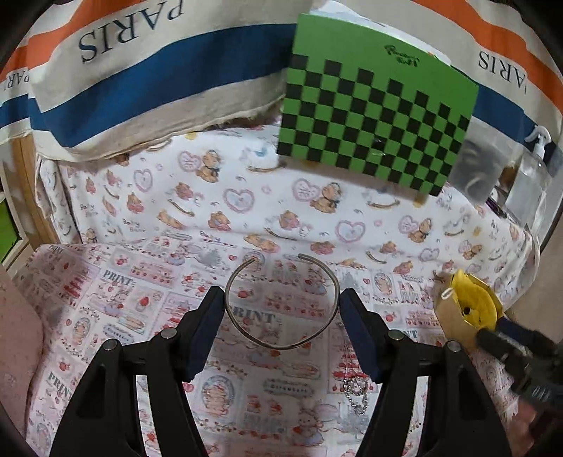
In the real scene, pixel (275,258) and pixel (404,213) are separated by seventeen centimetres, point to point.
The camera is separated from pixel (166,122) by nineteen centimetres.
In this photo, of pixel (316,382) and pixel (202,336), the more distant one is pixel (316,382).
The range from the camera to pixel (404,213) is twenty-two centimetres.
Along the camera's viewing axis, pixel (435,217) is twenty-two centimetres out.
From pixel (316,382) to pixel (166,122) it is thirty centimetres.
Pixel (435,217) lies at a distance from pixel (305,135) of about nineteen centimetres.
